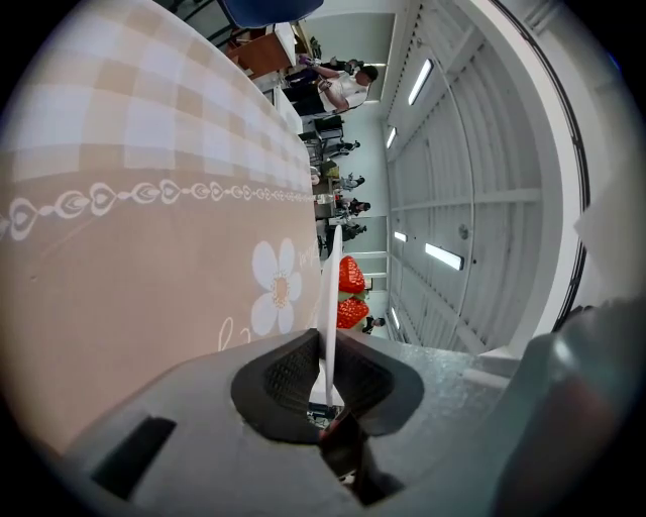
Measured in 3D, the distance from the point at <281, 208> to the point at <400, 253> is 5.52 meters.
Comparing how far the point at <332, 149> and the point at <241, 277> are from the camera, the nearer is the point at <241, 277>.
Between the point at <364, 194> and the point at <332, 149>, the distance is 1.86 meters.
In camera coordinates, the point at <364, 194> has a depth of 4.93 meters.
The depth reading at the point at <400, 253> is 5.03 meters.
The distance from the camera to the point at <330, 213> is 3.04 meters.
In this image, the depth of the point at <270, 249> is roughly 0.23 meters.
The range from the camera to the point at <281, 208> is 0.27 meters.
